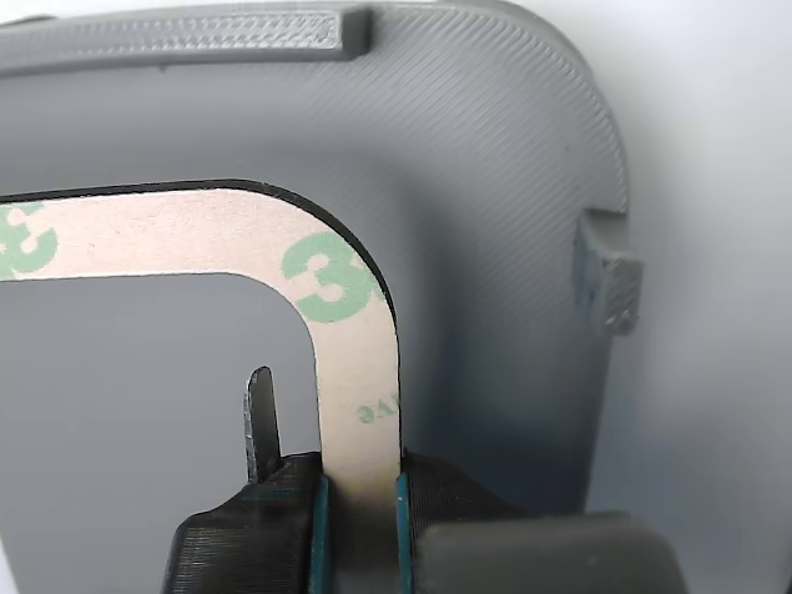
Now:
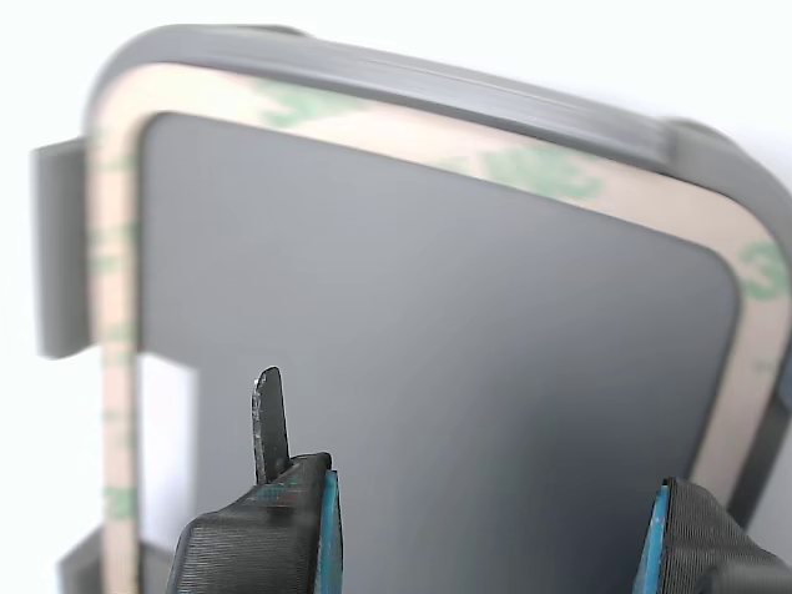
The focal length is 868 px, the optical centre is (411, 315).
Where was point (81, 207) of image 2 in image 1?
out of view
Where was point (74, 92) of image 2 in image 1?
out of view
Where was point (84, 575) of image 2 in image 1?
out of view
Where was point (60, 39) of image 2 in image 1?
out of view
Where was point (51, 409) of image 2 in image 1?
out of view
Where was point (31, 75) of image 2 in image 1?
out of view
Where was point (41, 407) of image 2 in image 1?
out of view
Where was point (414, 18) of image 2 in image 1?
out of view
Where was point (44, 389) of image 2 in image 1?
out of view
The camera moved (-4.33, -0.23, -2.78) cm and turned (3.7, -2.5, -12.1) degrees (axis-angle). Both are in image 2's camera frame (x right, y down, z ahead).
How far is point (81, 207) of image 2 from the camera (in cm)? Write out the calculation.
Match in image 1: out of view, so can't triangulate
Depth ≈ 19.1 cm
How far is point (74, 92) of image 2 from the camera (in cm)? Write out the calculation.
Match in image 1: out of view, so can't triangulate
Depth ≈ 23.8 cm
